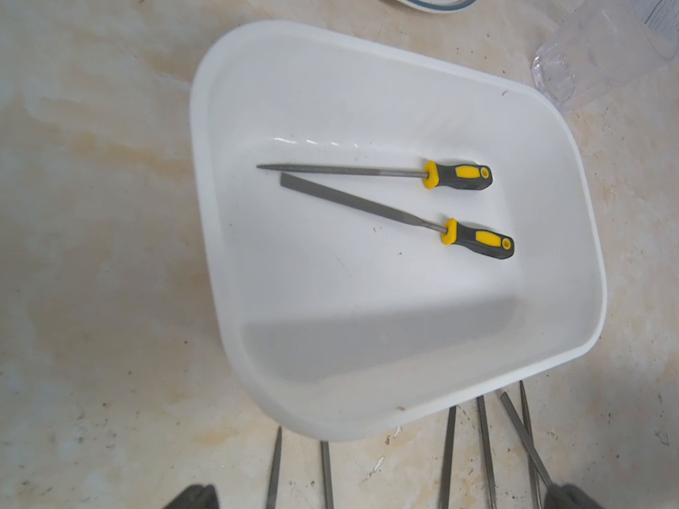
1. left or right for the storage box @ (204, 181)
Left, as far as I can tell.
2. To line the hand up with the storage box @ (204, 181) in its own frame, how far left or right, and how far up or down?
It's 0.054 m to the left and 0.065 m up in the gripper's frame.
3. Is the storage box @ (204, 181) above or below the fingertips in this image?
The storage box @ (204, 181) appears above the fingertips in the image.
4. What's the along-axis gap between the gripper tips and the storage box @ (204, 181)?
Close to 0.059 m.
